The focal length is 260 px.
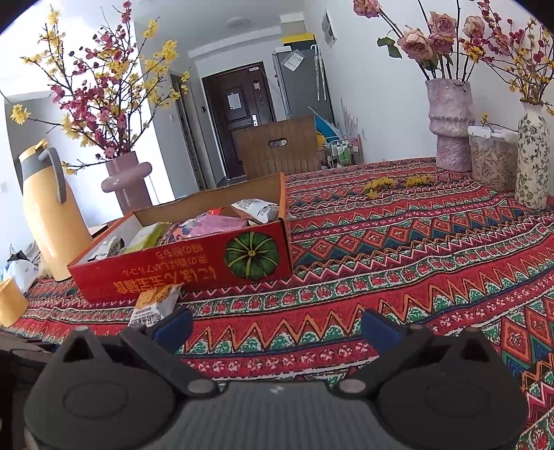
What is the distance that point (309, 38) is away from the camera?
7.614ft

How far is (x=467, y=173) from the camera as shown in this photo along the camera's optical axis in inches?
19.26

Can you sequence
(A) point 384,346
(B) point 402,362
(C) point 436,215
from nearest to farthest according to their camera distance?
1. (B) point 402,362
2. (A) point 384,346
3. (C) point 436,215

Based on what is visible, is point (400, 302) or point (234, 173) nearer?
point (400, 302)

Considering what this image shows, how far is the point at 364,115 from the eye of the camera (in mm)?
1592

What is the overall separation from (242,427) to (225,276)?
0.243 meters

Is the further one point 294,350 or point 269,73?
point 269,73

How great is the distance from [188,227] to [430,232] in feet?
1.121

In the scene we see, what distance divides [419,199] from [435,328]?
0.300 metres

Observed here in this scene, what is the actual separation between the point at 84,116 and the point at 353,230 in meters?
0.603

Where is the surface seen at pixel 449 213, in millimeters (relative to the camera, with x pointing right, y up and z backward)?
(267, 57, -333)

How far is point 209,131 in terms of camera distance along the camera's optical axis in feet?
13.381

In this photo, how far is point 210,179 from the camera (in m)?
3.872

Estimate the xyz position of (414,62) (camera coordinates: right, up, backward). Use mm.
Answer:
(556, 761, -724)

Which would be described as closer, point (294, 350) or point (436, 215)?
point (294, 350)

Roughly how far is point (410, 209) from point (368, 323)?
30.7 cm

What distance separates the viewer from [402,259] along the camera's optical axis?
26.4 cm

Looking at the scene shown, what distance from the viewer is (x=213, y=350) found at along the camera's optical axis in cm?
20.8

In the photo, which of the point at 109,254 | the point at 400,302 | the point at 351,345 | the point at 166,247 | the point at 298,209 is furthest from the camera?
the point at 298,209

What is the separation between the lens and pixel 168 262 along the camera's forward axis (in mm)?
271

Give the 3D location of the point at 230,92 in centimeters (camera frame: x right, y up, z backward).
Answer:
(-84.6, 286.2, -399.1)

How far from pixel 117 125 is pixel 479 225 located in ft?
2.426

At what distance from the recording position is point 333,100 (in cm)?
246.0
